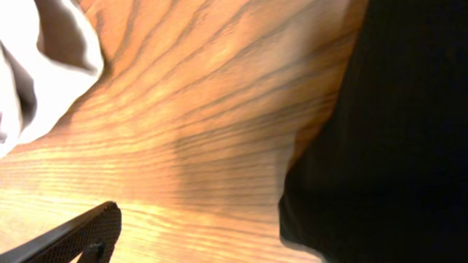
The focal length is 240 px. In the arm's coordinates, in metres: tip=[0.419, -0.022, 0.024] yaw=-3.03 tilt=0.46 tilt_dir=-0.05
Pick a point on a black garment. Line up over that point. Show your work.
Black garment: at (373, 203)
Spot straight below the gripper: (257, 181)
Error right in the picture ≈ 0.050 m
Error up in the picture ≈ 0.005 m (measured in the arm's xy plane; from this camera angle, the point appears below the landing spot)
Picture right, in the arm's axes = (cos(yaw), sin(yaw)) = (cos(-3.03), sin(-3.03)) = (-0.994, -0.111)
Picture up, in the arm's axes = (-sin(yaw), cos(yaw)) = (0.111, -0.994)
Move = error right · picture right + error up · picture up = 0.050 · (-0.994, -0.111) + 0.005 · (0.111, -0.994) = (-0.049, -0.011) m
New position = tip + move = (0.419, -0.022) + (-0.049, -0.011) = (0.370, -0.033) m
Length of the move = √((-0.049)² + (-0.011)²) = 0.050 m
Lined up already (within 0.02 m)? 0.050 ≥ 0.02, so no
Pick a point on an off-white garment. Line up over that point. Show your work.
Off-white garment: at (42, 80)
Spot straight below the gripper: (257, 181)
Error right in the picture ≈ -0.119 m
Error up in the picture ≈ 0.044 m
Picture right, in the arm's axes = (cos(yaw), sin(yaw)) = (cos(-3.03), sin(-3.03)) = (-0.994, -0.111)
Picture up, in the arm's axes = (-sin(yaw), cos(yaw)) = (0.111, -0.994)
Move = error right · picture right + error up · picture up = -0.119 · (-0.994, -0.111) + 0.044 · (0.111, -0.994) = (0.123, -0.031) m
New position = tip + move = (0.419, -0.022) + (0.123, -0.031) = (0.542, -0.053) m
Length of the move = √(0.123² + (-0.031)²) = 0.127 m
Lined up already (within 0.02 m)? 0.127 ≥ 0.02, so no
